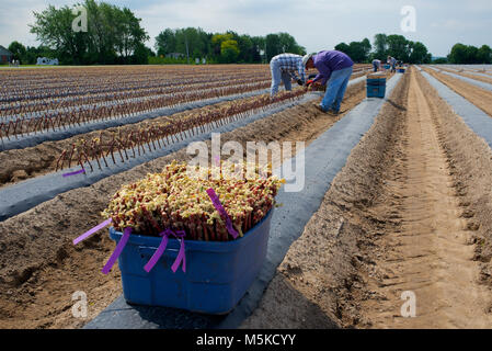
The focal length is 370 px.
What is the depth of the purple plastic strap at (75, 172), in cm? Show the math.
Edge pixels: (62, 174), (85, 170)
Actual size ≈ 32.7 cm
Size in the image = sqrt((85 - 62)^2 + (174 - 170)^2) = 23 px
Distance from the camera = focal length * actual size / size in the image = 370 * 32.7 / 23 = 526.0 cm
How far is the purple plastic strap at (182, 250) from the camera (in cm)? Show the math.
Edge pixels: (178, 231), (175, 272)
Actual size ≈ 24.6 cm
Size in the image = sqrt((178 - 175)^2 + (272 - 231)^2) = 41 px
Distance from the camera = focal length * actual size / size in the image = 370 * 24.6 / 41 = 222.0 cm
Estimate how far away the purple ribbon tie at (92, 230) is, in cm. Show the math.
Edge pixels: (72, 243), (111, 219)
Actual size ≈ 30.5 cm
Size in the image = sqrt((111 - 72)^2 + (243 - 219)^2) = 46 px
Distance from the camera = focal length * actual size / size in the image = 370 * 30.5 / 46 = 245.3 cm
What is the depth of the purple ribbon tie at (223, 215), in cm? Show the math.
Edge pixels: (208, 188), (236, 238)
Actual size ≈ 34.7 cm
Size in the image = sqrt((236 - 208)^2 + (238 - 188)^2) = 57 px
Distance from the camera = focal length * actual size / size in the image = 370 * 34.7 / 57 = 225.2 cm
